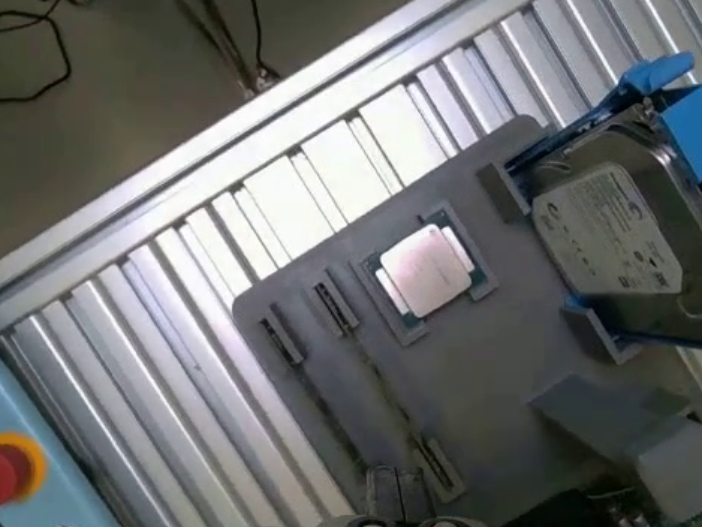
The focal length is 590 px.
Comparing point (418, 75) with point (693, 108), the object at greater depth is point (418, 75).
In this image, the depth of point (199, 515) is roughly three hundred forty-seven millimetres.
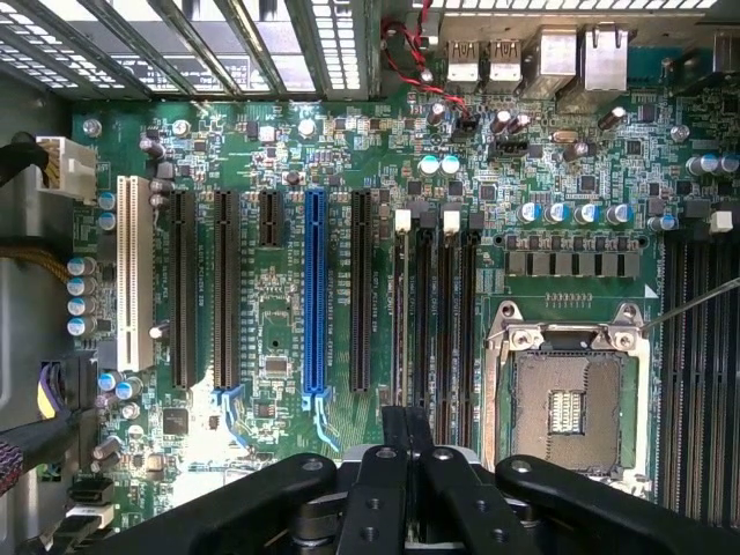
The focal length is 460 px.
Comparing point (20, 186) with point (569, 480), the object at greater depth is point (20, 186).
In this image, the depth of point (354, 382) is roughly two hundred eight millimetres.
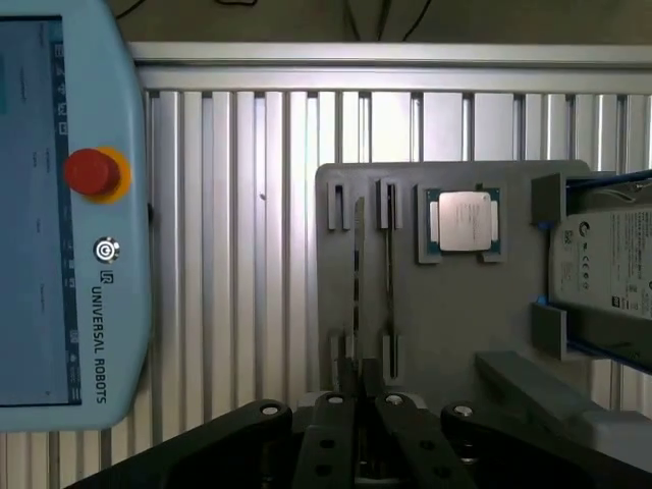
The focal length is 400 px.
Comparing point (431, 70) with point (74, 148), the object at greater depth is point (431, 70).
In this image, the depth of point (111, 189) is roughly two hundred fifty-seven millimetres.
